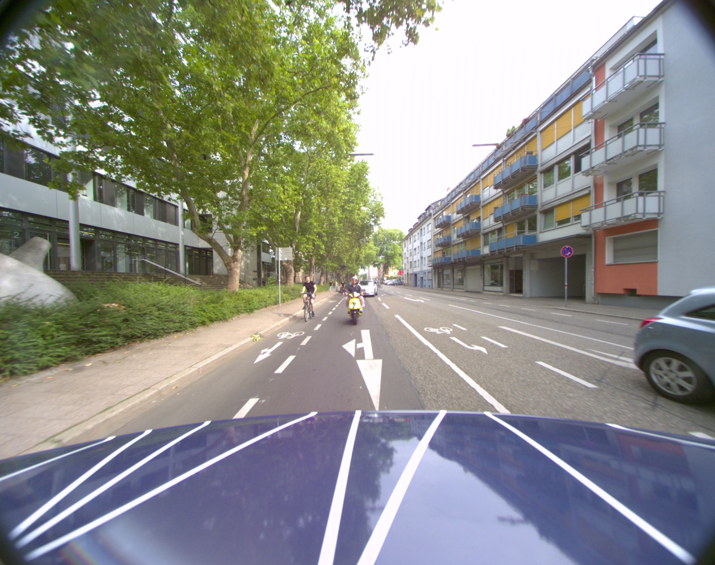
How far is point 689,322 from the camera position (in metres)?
2.89

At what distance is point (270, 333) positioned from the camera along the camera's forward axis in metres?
8.23

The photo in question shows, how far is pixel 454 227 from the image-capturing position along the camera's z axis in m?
33.1

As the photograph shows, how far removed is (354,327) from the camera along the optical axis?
8.69m

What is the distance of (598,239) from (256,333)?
1681 centimetres

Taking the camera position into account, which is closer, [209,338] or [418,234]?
[209,338]

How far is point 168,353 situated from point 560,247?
65.6 ft

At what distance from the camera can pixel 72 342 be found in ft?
14.1

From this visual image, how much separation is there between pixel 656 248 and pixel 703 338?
40.0 ft

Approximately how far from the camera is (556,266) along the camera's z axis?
18804mm

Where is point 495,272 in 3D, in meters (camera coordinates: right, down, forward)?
(16.03, -1.47, 29.45)

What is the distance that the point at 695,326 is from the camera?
8.88 feet

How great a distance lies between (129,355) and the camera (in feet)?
17.5

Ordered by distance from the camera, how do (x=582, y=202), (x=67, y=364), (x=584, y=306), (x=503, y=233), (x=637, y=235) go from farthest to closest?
(x=503, y=233)
(x=582, y=202)
(x=584, y=306)
(x=637, y=235)
(x=67, y=364)

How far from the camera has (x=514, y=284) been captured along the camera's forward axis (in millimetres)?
21251

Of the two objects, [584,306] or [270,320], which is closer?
[270,320]

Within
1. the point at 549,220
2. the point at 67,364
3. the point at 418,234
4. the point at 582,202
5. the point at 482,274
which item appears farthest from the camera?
the point at 418,234

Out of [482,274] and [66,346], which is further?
[482,274]

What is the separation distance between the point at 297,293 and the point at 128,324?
14520 millimetres

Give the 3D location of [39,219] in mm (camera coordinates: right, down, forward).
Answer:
(-21131, -4347, 16629)

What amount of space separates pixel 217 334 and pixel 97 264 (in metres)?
17.2

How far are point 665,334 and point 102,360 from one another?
8934 millimetres

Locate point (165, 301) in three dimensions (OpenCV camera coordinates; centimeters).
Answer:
(-552, 46, 717)
